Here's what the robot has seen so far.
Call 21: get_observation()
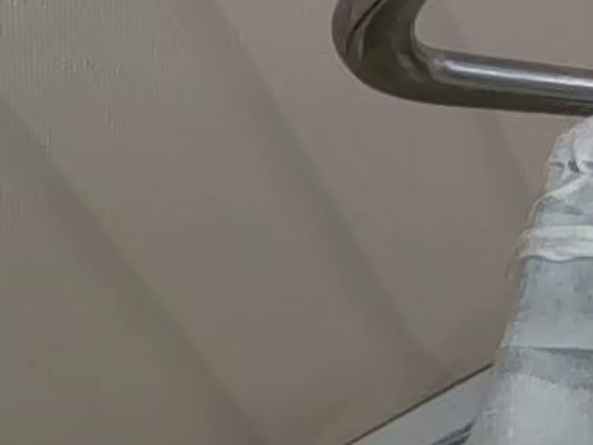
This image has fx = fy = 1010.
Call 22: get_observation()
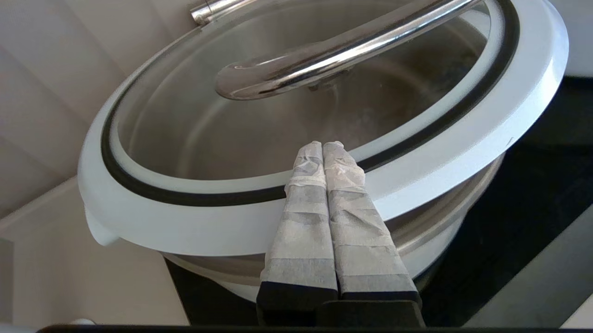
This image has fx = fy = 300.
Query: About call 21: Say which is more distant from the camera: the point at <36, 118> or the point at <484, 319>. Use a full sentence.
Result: Depth comparison of the point at <36, 118> and the point at <484, 319>: the farther is the point at <484, 319>.
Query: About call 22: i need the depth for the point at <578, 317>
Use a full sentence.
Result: The z-distance from the camera to the point at <578, 317> is 22.6 cm.
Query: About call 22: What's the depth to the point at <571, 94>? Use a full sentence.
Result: The point at <571, 94> has a depth from the camera of 32.8 cm.
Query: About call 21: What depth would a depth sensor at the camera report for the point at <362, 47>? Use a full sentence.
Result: The picture puts the point at <362, 47> at a depth of 15.0 cm.
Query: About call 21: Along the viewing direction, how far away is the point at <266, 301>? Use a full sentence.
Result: Along the camera's viewing axis, the point at <266, 301> is 39.8 cm out.
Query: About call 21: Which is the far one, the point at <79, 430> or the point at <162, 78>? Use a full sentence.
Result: As for the point at <79, 430> and the point at <162, 78>, the farther away is the point at <79, 430>.
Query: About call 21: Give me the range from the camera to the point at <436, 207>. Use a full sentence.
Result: The point at <436, 207> appears at a camera distance of 39.8 cm.
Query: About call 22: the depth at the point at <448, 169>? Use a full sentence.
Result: The depth at the point at <448, 169> is 13.1 cm.
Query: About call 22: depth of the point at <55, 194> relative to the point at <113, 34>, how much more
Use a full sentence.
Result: The range offset of the point at <55, 194> beyond the point at <113, 34> is 7.1 cm.
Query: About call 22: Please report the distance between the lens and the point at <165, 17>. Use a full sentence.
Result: The picture puts the point at <165, 17> at a depth of 35.1 cm.
